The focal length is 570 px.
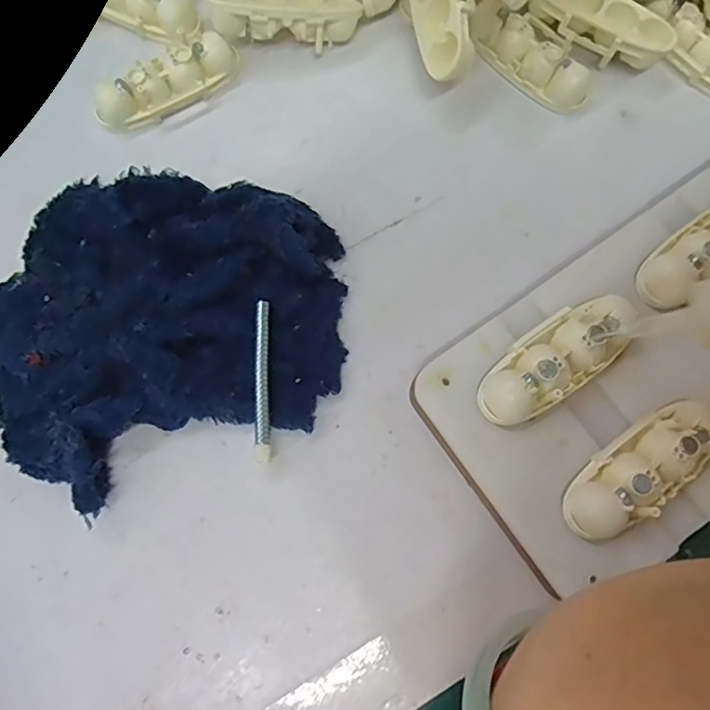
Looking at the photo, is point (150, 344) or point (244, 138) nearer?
point (150, 344)

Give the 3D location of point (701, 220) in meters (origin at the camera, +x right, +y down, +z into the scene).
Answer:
(0.128, -0.050, 0.209)

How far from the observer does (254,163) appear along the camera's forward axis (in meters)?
0.24

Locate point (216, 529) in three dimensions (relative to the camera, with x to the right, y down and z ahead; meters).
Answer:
(-0.050, 0.064, 0.207)

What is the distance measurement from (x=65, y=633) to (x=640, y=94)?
1.033ft

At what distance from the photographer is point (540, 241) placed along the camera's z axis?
0.23 m

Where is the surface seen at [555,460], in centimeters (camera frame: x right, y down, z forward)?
(6.9, 3.6, 19.5)

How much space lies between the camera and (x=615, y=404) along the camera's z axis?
203mm

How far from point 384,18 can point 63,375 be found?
203 millimetres

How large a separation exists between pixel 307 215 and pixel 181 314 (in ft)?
0.20

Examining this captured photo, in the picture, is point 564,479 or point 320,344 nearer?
point 564,479

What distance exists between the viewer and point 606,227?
0.774 ft

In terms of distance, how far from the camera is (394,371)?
220 millimetres

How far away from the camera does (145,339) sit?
20.7cm

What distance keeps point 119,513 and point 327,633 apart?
8.6cm

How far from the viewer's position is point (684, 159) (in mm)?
242

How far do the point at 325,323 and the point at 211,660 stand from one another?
126mm

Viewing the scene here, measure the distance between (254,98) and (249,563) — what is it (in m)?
0.19

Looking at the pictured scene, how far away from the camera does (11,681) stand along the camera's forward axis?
19.3cm

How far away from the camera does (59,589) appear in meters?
0.20

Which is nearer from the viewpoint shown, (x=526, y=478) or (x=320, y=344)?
(x=526, y=478)
